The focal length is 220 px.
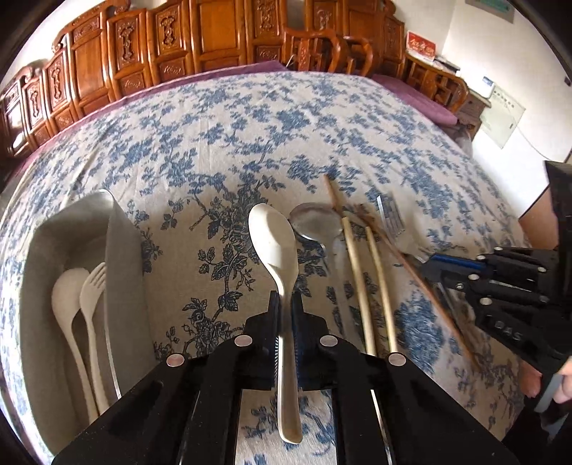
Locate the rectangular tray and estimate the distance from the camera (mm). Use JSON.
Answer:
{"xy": [121, 257], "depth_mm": 119}

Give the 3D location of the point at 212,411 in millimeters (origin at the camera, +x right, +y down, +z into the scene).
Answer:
(-20, 47, 45)

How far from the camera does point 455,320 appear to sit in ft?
0.479

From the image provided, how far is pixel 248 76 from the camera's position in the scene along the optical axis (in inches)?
15.98

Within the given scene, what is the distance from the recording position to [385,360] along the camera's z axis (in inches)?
2.61

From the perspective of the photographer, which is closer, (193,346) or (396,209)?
(193,346)

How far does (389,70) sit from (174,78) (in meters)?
1.265

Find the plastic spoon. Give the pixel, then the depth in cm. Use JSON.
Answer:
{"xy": [273, 247], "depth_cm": 12.4}

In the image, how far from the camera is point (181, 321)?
138 millimetres

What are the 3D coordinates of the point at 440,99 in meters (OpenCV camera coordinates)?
(0.886, -0.823, 0.816)

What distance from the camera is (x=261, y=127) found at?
0.884ft

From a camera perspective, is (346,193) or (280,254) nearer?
(280,254)

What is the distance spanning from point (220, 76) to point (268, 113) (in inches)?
27.42

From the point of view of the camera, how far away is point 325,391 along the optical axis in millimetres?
120

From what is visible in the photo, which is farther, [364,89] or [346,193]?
[364,89]

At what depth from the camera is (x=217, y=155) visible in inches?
9.12

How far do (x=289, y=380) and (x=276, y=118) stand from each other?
0.316 metres

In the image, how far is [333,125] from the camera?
28.6 cm

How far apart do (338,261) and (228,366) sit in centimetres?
12.5
